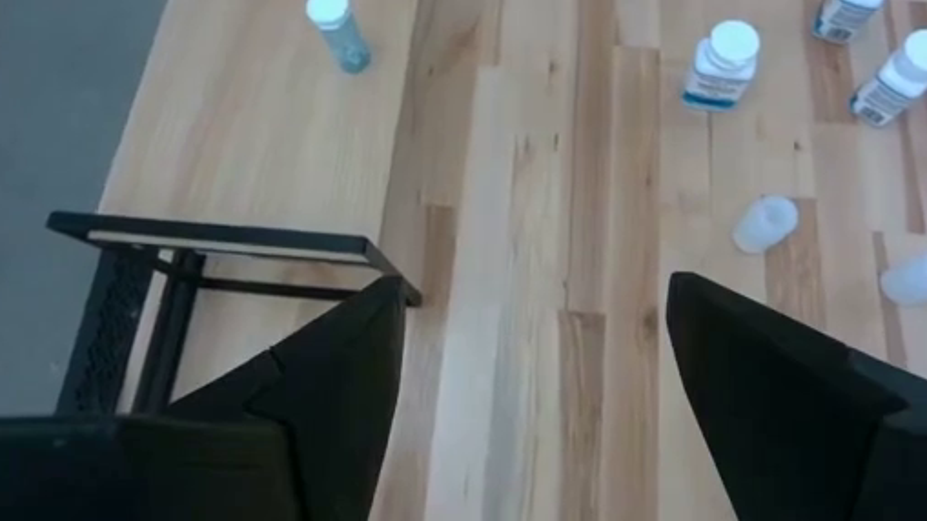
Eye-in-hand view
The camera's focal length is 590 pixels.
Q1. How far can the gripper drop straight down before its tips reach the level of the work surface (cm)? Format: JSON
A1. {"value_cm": 39.1}

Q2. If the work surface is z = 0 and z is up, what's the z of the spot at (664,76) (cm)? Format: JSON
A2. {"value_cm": 0.0}

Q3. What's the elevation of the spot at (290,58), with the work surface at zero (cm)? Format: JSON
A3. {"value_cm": 14.8}

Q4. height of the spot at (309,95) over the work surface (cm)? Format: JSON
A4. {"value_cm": 14.8}

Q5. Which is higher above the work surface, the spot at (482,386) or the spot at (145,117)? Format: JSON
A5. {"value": "spot at (145,117)"}

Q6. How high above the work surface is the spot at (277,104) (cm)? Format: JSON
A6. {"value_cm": 14.8}

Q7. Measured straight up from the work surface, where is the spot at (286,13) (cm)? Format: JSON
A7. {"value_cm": 14.7}

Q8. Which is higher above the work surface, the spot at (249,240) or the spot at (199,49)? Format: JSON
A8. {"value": "spot at (249,240)"}

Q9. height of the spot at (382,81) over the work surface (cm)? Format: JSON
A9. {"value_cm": 14.7}

